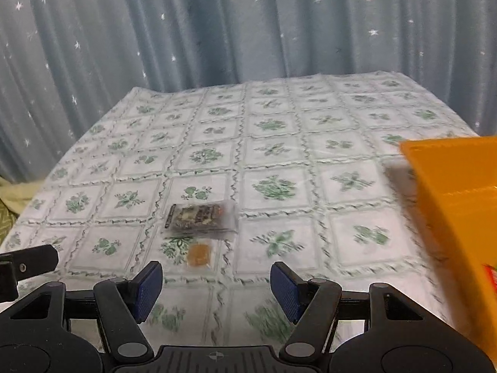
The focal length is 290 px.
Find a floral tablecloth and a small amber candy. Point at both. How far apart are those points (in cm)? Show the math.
Floral tablecloth: at (274, 125), depth: about 47.8 cm
Small amber candy: at (198, 254), depth: about 28.6 cm
Offset across the image: about 21.8 cm
Depth offset = 47.8 - 28.6 = 19.2 cm
Total distance = sqrt(offset across the image^2 + depth offset^2) = sqrt(21.8^2 + 19.2^2) = 29.0 cm
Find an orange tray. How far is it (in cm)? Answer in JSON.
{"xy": [461, 209], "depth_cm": 24.6}
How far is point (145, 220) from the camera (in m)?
0.358
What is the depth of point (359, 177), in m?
0.330
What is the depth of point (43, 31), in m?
0.658
